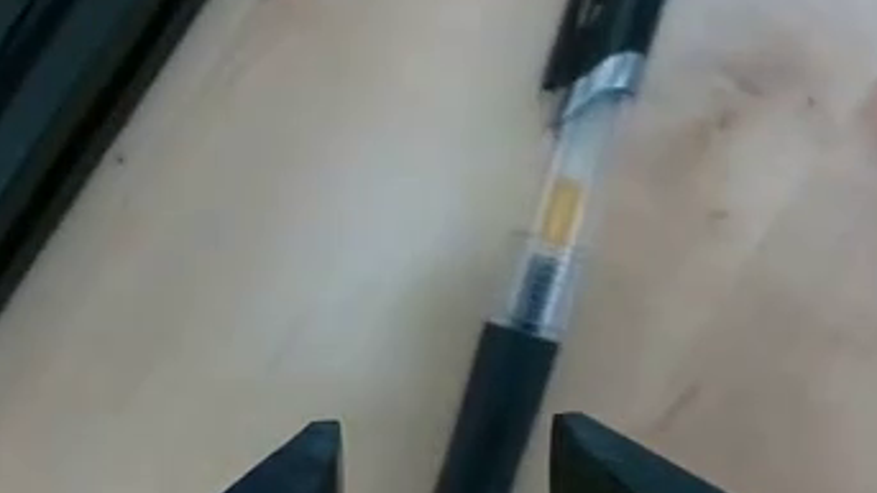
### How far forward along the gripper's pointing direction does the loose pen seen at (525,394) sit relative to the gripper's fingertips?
0.01 metres

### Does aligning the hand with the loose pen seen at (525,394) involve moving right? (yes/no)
Yes

